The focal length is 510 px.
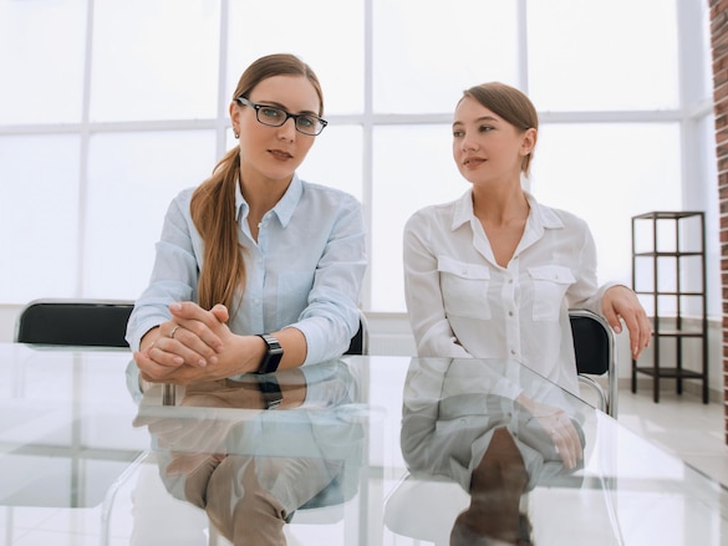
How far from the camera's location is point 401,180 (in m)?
4.69

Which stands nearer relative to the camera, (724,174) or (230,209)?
(230,209)

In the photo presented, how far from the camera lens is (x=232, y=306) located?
1270 millimetres

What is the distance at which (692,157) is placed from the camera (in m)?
4.48

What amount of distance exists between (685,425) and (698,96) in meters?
2.86

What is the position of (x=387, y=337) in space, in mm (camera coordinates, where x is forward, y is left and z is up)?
(4333, -201, -550)

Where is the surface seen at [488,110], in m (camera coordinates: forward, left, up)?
(1.54, -0.38, 0.49)

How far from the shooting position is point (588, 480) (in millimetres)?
389

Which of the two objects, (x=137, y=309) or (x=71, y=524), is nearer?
(x=71, y=524)

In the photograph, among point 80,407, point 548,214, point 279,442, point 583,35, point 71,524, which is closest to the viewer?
point 71,524

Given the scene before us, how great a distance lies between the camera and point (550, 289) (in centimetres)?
153

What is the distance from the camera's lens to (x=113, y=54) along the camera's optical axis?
5.01 m

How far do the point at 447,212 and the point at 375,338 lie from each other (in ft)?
9.13

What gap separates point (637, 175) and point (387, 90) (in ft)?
7.80

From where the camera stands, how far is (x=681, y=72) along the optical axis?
4464mm

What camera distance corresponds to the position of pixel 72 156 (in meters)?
5.03

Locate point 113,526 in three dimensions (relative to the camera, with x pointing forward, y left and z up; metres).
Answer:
(0.33, 0.16, -0.17)

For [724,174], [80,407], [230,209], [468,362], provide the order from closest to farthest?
[80,407]
[468,362]
[230,209]
[724,174]

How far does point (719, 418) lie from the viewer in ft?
11.2

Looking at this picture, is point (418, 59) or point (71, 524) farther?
point (418, 59)

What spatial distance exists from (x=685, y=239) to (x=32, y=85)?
638cm

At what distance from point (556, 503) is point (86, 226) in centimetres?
545

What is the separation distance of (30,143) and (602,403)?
5668mm
